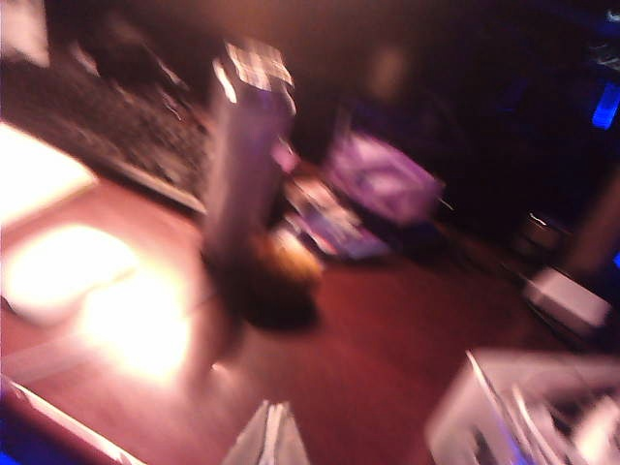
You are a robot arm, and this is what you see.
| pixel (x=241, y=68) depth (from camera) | 38.5 cm |
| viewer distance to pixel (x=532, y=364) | 34.7 cm |
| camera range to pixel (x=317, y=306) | 45.2 cm |
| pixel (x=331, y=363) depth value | 39.5 cm |
